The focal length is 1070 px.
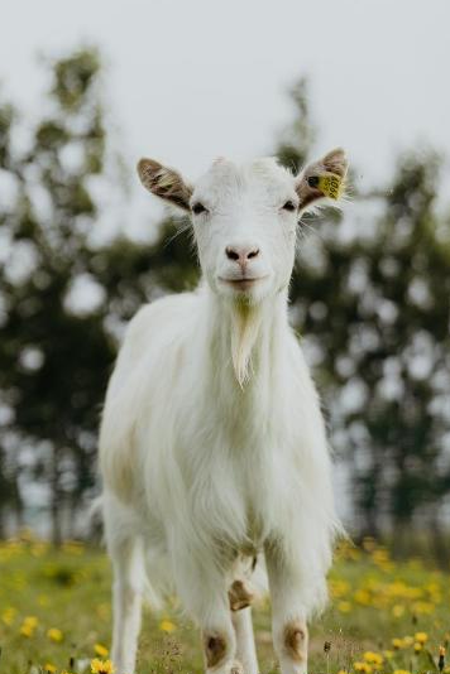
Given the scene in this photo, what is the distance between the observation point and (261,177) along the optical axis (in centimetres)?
453

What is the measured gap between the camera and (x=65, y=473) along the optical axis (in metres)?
19.7

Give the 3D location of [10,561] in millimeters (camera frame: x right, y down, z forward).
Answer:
(-2583, 2706, 12937)

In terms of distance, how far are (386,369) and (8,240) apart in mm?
7949

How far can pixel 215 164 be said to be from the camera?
181 inches

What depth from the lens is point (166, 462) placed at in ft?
16.3

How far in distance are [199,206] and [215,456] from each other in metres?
1.08

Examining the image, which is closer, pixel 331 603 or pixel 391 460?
pixel 331 603

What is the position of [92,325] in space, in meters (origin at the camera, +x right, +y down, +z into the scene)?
(-2.55, -0.23, 20.64)

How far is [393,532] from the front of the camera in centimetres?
1985

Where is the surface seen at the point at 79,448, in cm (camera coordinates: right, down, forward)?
(-275, 211, 2019)

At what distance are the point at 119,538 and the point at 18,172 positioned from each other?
16.1m

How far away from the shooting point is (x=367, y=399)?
68.2 ft

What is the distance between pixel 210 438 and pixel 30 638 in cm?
289

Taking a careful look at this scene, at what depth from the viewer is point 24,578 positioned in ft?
37.6

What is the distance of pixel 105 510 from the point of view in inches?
264

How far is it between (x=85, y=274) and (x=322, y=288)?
475 cm

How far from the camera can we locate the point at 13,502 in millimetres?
19657

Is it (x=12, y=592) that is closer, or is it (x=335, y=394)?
(x=12, y=592)

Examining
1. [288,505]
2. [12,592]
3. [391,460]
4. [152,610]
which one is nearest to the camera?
[288,505]

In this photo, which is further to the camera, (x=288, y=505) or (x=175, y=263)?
(x=175, y=263)

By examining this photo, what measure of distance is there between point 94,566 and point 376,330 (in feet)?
34.3

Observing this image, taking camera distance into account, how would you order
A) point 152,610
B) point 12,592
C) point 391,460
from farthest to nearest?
point 391,460 → point 12,592 → point 152,610
